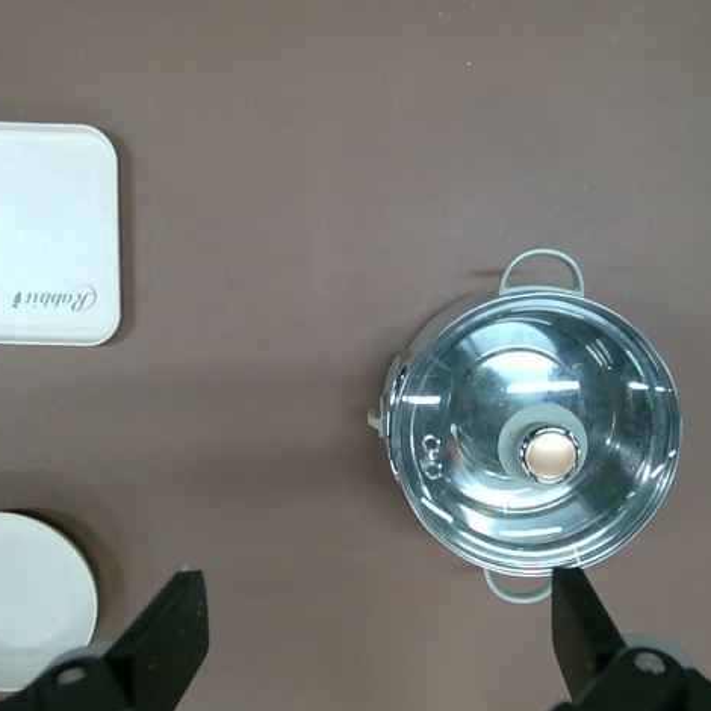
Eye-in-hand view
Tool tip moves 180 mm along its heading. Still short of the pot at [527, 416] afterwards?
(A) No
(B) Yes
B
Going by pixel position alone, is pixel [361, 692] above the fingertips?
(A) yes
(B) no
B
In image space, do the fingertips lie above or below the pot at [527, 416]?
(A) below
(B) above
A
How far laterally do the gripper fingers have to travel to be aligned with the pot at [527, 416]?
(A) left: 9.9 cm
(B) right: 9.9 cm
B
